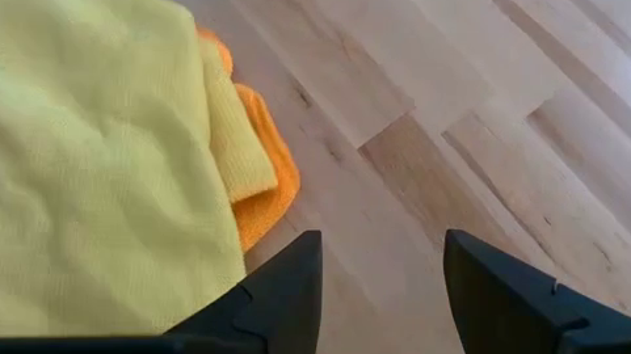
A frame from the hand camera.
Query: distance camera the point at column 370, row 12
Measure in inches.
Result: Approximately 10.3 in.
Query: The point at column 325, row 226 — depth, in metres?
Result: Maybe 0.221 m.
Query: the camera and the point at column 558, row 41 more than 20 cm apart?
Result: yes
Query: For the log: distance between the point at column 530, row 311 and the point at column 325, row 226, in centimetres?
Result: Somewhere around 16.0 cm.
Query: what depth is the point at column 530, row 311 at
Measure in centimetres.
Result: The camera is 6.3 cm from the point at column 530, row 311.
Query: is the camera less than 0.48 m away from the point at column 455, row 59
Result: yes
